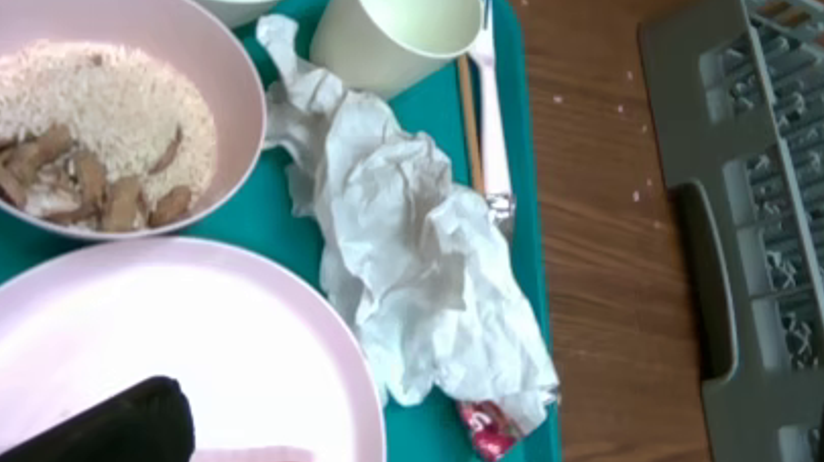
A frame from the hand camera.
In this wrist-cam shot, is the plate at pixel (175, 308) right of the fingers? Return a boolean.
false

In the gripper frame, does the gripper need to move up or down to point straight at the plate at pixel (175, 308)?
down

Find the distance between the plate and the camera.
approximately 29 cm

